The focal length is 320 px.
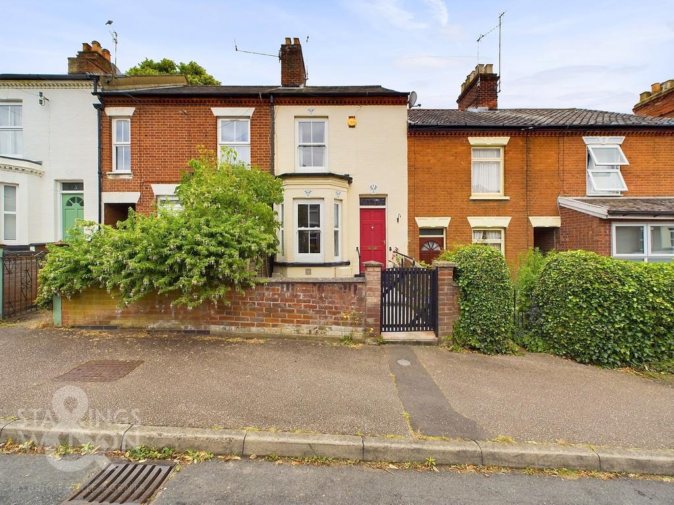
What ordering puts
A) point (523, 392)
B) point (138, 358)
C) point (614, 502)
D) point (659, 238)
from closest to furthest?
point (614, 502)
point (523, 392)
point (138, 358)
point (659, 238)

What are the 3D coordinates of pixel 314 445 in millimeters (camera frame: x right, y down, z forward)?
(-226, 1925, 3236)

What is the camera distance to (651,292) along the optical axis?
5.42 meters

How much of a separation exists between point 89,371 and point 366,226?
8657 mm

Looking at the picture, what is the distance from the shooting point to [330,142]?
11320 mm

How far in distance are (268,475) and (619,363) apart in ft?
19.4

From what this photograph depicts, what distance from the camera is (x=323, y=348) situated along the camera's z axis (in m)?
5.91

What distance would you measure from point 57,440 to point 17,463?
1.04 feet

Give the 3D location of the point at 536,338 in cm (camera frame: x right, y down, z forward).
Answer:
(380, 165, 618)

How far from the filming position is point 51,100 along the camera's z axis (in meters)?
11.3

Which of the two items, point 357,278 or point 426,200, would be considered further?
point 426,200

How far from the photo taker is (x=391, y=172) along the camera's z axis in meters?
11.4

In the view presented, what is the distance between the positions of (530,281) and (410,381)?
3.41 m

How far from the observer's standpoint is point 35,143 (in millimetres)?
11305

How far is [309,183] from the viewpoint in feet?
34.0

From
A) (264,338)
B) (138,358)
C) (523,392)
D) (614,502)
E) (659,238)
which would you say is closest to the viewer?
(614,502)

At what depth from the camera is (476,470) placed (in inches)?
123

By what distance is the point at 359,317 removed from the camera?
633cm

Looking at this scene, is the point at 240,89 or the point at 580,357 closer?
the point at 580,357

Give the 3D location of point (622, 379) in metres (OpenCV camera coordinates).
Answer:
(4.44, 1.97, 5.05)

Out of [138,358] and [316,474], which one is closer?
[316,474]

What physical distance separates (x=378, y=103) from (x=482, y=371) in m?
9.46

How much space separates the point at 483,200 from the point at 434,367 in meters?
8.47
